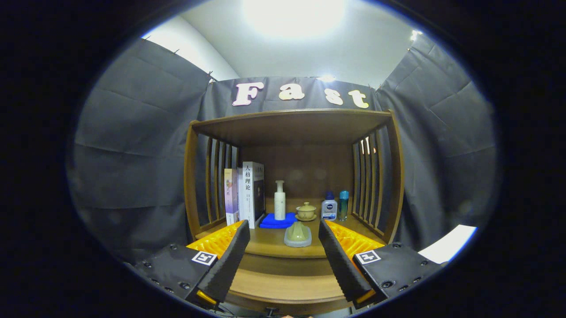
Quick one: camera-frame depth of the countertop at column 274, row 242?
about 353 mm

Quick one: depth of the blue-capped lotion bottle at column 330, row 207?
about 521 mm

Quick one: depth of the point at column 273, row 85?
about 1107 mm

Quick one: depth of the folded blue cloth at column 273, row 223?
about 467 mm

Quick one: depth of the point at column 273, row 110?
about 1051 mm

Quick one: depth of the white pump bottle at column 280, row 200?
about 531 mm

